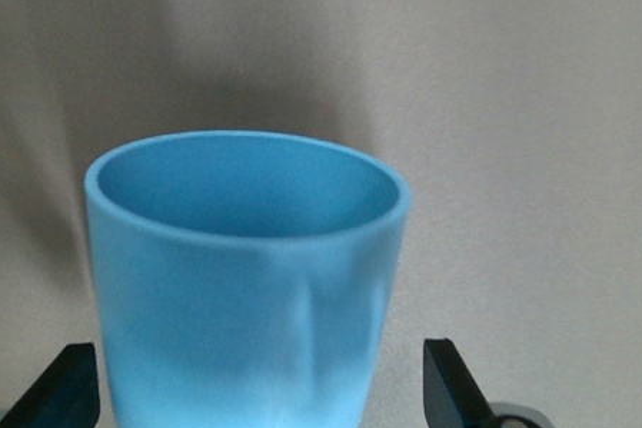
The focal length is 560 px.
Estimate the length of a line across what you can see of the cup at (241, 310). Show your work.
True size: about 7.0 cm
Endpoints: (99, 310), (386, 310)
Size in pixels = 386 - 99 = 287 px
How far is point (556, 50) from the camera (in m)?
0.18
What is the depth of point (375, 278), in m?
0.13
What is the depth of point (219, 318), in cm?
11.1
